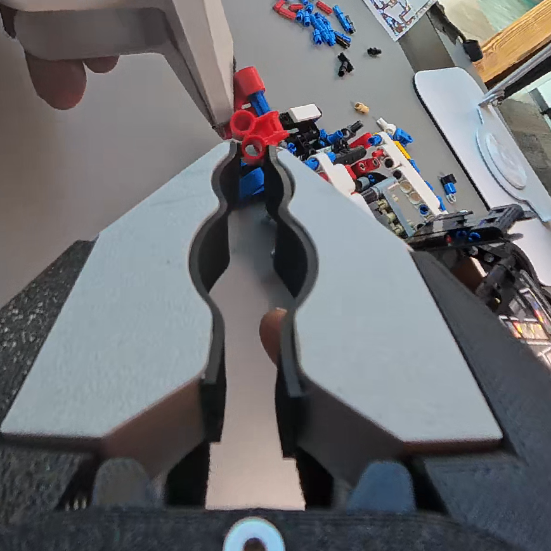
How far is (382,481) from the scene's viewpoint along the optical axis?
0.064 meters

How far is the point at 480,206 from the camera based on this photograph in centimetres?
44.1

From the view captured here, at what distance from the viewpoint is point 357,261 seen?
9.3 centimetres

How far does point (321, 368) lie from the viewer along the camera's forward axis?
76 millimetres

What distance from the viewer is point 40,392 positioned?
2.80 inches

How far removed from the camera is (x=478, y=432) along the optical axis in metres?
0.069

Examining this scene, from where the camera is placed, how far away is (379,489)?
63 millimetres

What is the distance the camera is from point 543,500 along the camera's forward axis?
0.209 ft

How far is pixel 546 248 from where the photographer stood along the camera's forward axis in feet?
1.618
